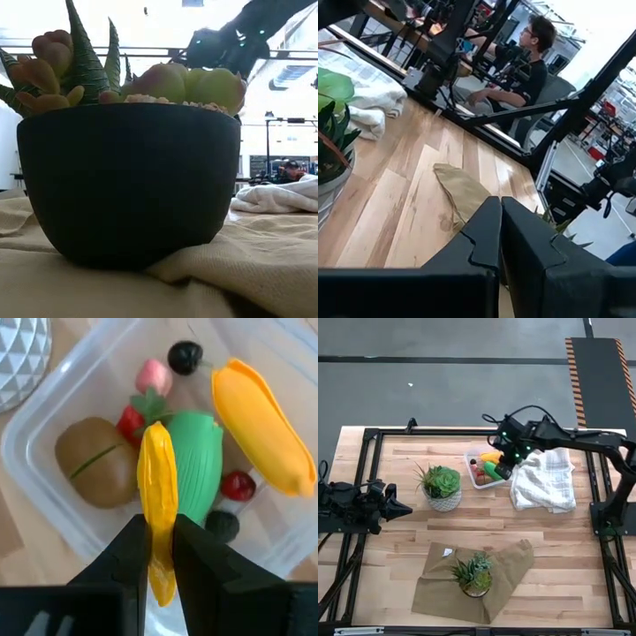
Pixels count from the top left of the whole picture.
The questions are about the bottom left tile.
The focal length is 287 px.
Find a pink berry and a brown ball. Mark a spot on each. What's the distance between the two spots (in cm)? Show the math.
Pink berry: at (155, 376), depth ≈ 19.7 cm
Brown ball: at (97, 473), depth ≈ 18.3 cm
Difference across the image ≈ 7.6 cm
Depth difference = 19.7 − 18.3 = 1.4 cm
Straight-line distance = √(difference across the image² + depth difference²) = √(7.6² + 1.4²) = 7.7 cm
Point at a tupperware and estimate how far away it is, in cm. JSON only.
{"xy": [28, 429], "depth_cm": 17.8}
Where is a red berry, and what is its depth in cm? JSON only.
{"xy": [130, 422], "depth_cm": 19.7}
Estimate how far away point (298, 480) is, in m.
0.168
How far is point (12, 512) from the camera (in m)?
0.243
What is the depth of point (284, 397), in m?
0.211
